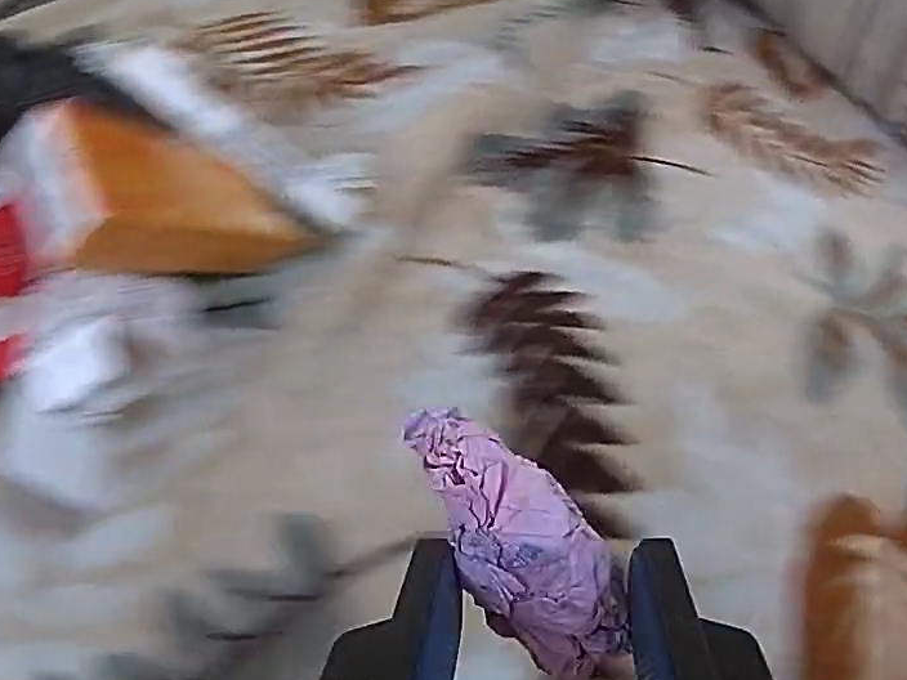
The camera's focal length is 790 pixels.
> 4 cm wide hole, the purple wrapper pass or not
(yes/no)
yes
> Given the leaf-patterned blanket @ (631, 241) and the purple wrapper, return the one farther from the camera.
the leaf-patterned blanket
